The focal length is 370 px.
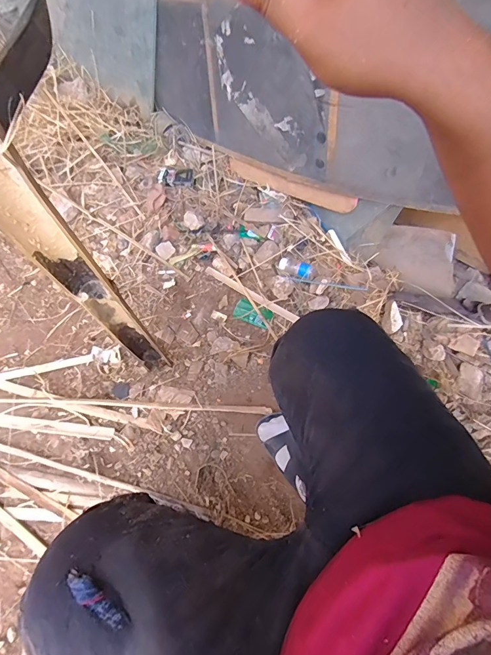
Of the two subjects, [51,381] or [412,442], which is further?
[51,381]

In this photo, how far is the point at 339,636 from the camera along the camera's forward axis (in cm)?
29.0

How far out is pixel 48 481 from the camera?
31.94 inches

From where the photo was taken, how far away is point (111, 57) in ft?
4.13

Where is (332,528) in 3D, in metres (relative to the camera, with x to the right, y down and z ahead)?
(0.096, 0.219, 0.411)

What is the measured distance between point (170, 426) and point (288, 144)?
0.75 m

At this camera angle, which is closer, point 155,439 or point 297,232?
point 155,439

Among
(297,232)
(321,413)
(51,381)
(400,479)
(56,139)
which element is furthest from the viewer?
(56,139)

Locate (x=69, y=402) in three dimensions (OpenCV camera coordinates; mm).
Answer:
(-418, 177, 902)

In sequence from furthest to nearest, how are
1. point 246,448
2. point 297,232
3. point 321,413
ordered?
1. point 297,232
2. point 246,448
3. point 321,413

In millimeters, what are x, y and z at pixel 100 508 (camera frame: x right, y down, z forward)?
(-169, 211, 446)

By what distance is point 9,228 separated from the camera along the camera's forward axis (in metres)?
0.34

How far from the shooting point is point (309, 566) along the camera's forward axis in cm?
40.3

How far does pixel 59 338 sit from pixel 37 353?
0.202 ft

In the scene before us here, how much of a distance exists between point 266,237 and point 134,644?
88.8 centimetres

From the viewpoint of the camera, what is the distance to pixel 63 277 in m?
0.45

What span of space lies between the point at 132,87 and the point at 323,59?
54.17 inches

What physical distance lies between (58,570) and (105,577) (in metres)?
0.06

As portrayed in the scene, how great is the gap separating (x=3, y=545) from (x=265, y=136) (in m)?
1.11

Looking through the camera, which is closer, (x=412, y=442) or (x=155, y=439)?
(x=412, y=442)

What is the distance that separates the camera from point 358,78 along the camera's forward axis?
0.629 feet

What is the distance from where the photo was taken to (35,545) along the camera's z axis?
2.534 ft

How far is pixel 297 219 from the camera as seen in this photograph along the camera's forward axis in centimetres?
103.2
